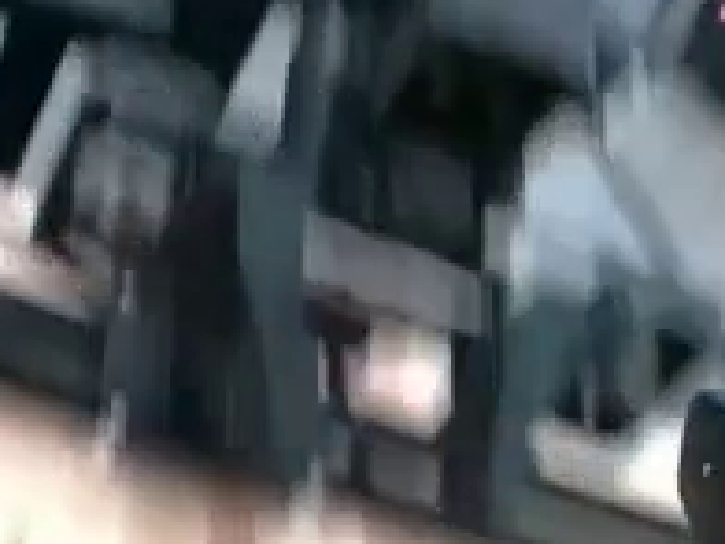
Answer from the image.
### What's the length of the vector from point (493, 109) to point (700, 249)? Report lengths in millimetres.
3566 millimetres

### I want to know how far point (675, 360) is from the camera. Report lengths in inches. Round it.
13 inches

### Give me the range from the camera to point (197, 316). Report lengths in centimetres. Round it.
61 centimetres

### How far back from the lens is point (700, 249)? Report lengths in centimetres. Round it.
376 centimetres

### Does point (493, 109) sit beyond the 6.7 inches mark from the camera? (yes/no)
Yes

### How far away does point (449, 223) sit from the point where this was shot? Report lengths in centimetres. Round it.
33 centimetres

